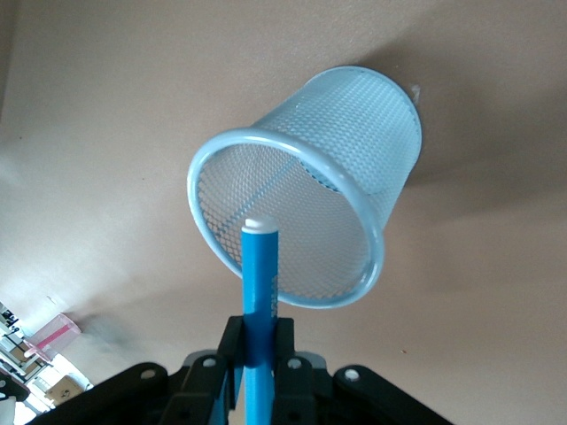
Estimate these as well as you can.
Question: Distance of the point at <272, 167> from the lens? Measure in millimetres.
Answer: around 207 millimetres

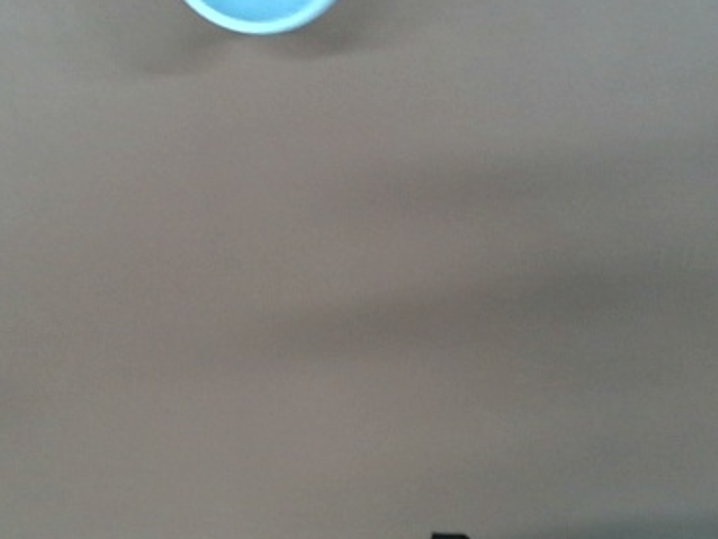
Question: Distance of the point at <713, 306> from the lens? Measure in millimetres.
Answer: around 543 millimetres

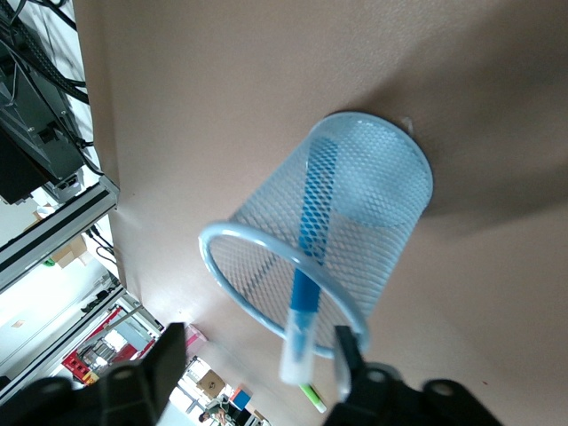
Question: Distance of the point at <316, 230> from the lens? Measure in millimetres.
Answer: around 139 millimetres

